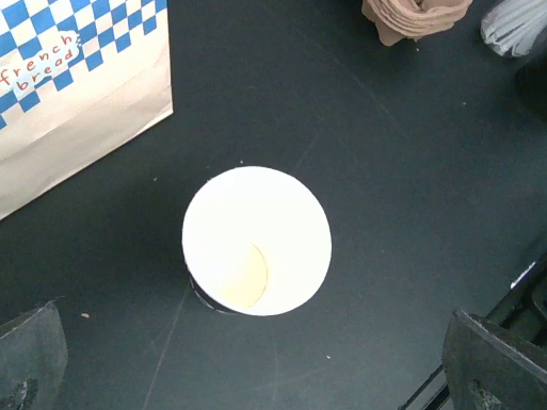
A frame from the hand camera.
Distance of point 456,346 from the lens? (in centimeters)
Maybe 9.2 cm.
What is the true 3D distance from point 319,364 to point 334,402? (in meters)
About 0.029 m.
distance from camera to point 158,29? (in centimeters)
28.3 cm, roughly.
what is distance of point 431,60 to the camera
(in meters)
The depth is 0.492 m.
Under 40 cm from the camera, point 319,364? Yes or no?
yes
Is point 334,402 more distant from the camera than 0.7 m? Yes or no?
no
